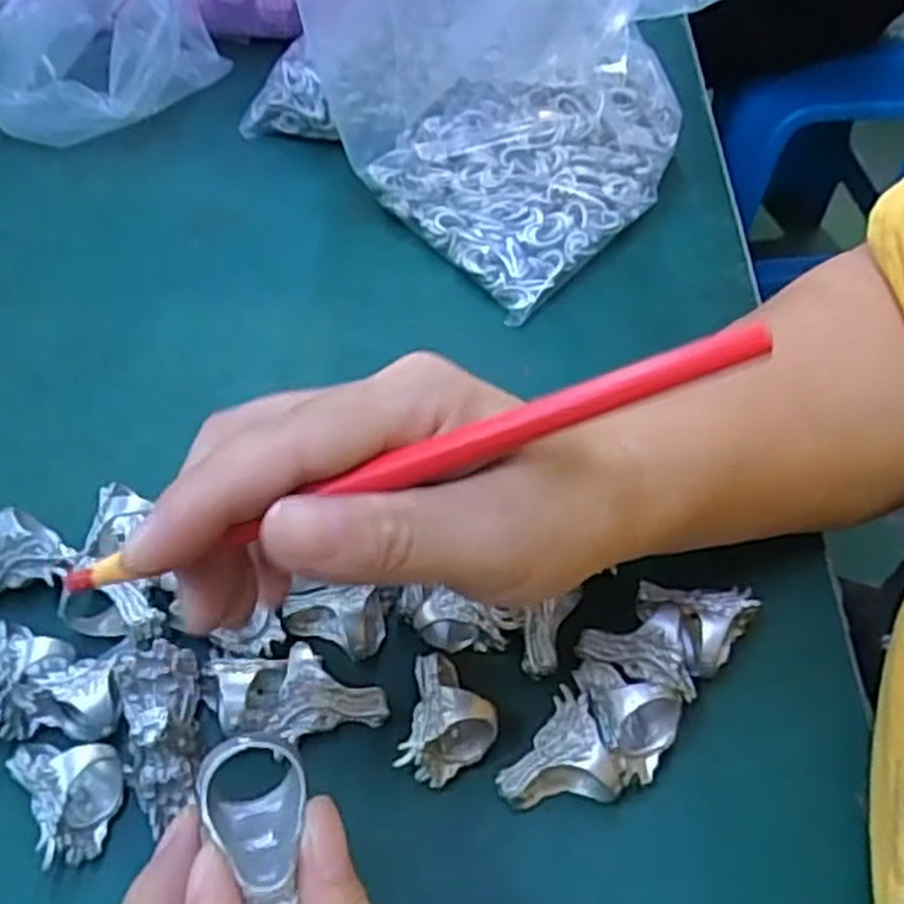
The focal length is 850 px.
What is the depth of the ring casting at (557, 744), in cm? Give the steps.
Opposite edges: (495, 780), (623, 780)
Physical size parallel to the image plane ≈ 4.1 cm
Size in the image = 623 − 495 = 128 px
Depth = focal length × physical size / size in the image = 850 × 4.1 / 128 = 27.2 cm
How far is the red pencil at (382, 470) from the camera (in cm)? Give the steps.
Opposite edges: (70, 590), (773, 337)
Physical size parallel to the image plane ≈ 17.2 cm
Size in the image = √((773 − 70)² + (590 − 337)²) = 747 px
Depth = focal length × physical size / size in the image = 850 × 17.2 / 747 = 19.6 cm
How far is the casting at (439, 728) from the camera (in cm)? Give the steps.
Opposite edges: (446, 656), (418, 781)
Physical size parallel to the image plane ≈ 4.1 cm
Size in the image = √((446 − 418)² + (781 − 656)²) = 128 px
Depth = focal length × physical size / size in the image = 850 × 4.1 / 128 = 27.2 cm
